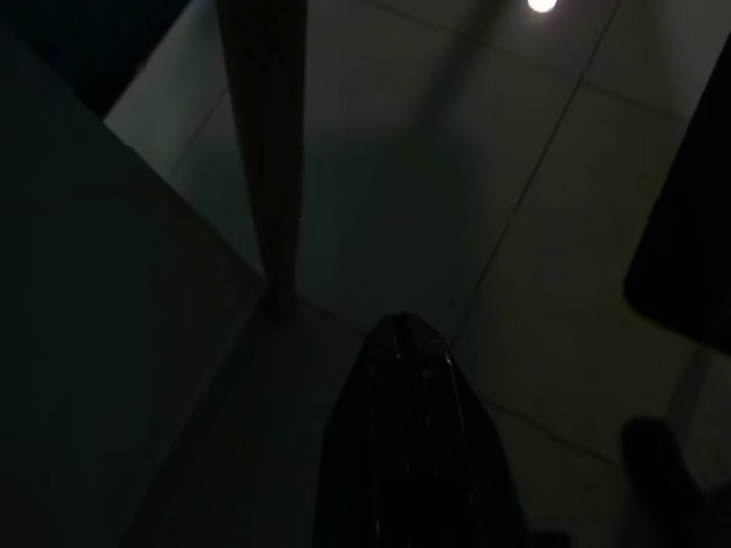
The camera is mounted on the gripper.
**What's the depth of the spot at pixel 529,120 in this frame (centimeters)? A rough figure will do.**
about 81 centimeters

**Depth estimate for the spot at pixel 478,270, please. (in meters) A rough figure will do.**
about 0.74 meters

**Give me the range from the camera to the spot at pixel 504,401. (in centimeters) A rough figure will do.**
about 69 centimeters

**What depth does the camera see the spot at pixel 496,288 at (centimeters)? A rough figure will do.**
about 74 centimeters

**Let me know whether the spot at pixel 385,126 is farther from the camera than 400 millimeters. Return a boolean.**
true

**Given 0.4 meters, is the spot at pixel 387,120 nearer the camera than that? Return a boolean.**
false

